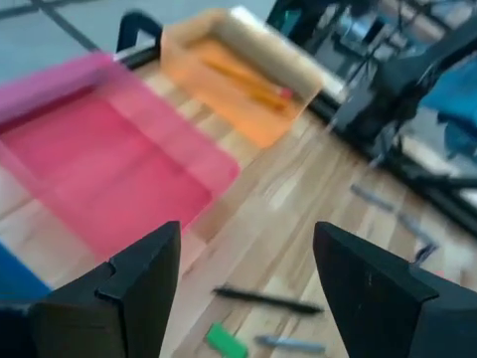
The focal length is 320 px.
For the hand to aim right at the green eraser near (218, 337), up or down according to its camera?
Pointing the TCP at the green eraser near (218, 337) means moving it in the image down.
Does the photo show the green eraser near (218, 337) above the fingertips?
No.
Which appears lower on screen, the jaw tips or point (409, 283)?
In the image, point (409, 283) appears lower than the jaw tips.
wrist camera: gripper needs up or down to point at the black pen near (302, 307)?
In the camera picture, the vertical way to aim at the black pen near (302, 307) is down.
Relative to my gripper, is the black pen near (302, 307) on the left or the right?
To line up with the black pen near (302, 307), the gripper must shift right.
